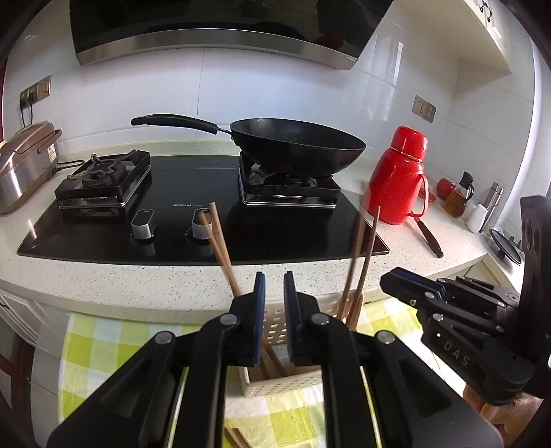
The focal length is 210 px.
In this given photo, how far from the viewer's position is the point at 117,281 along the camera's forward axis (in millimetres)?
234

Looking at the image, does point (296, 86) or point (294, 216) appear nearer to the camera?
point (294, 216)

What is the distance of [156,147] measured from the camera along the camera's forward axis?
2.012ft

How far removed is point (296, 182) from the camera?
0.43 metres

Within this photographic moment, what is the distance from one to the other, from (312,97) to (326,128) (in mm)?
221

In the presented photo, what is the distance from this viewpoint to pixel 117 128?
0.55 metres

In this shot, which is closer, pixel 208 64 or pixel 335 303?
pixel 335 303

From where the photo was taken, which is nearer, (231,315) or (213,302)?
(231,315)

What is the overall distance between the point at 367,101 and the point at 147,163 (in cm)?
80.9

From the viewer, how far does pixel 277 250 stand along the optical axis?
34.0 cm

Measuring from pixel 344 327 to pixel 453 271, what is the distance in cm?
55.0

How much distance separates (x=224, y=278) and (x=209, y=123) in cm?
29.3

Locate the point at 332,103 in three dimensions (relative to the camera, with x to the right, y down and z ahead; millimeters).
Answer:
(217, -456, 675)

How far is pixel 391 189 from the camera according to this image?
44.2cm

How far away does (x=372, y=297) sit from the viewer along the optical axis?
0.32 meters

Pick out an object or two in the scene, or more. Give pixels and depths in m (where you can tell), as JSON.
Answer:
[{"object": "red thermos jug", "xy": [399, 179], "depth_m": 0.424}, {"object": "green-and-white checked cloth", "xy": [100, 341]}, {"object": "speckled stone table", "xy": [103, 286], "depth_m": 0.220}, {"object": "black wok", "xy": [295, 148], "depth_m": 0.330}, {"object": "black glass gas hob", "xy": [172, 221]}]

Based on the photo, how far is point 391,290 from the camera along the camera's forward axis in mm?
151

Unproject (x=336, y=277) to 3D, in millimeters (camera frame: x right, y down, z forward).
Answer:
(96, 79, 315)
